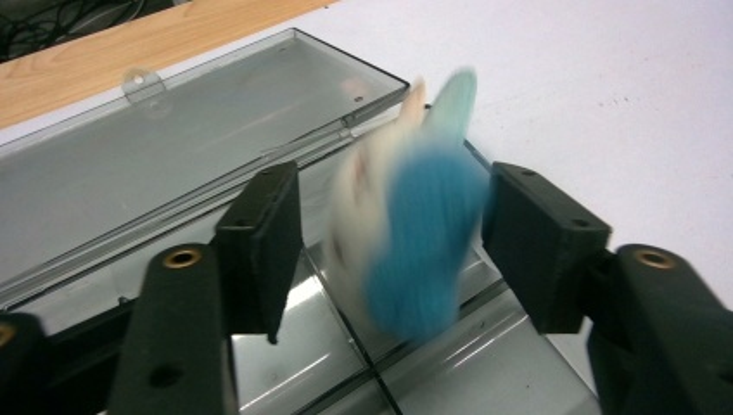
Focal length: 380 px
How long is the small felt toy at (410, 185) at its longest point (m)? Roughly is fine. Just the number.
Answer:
0.07
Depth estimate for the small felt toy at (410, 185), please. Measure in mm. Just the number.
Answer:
103
